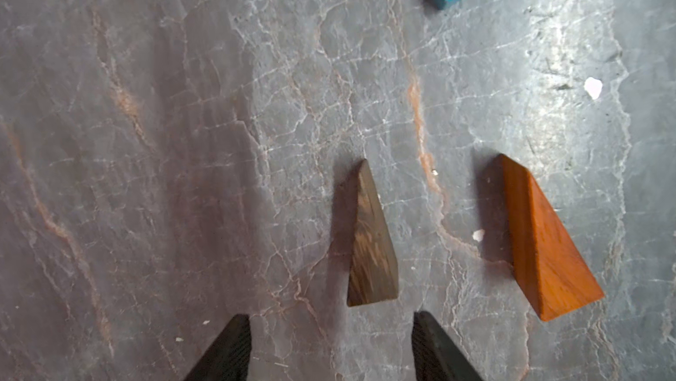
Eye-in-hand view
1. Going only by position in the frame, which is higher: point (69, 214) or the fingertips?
point (69, 214)
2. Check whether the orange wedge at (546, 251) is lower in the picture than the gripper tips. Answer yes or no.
no
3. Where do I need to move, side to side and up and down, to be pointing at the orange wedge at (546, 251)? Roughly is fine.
right 0.09 m, then up 0.00 m
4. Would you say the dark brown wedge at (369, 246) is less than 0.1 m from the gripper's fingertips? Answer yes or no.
yes
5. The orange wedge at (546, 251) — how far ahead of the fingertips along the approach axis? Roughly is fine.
around 0.03 m
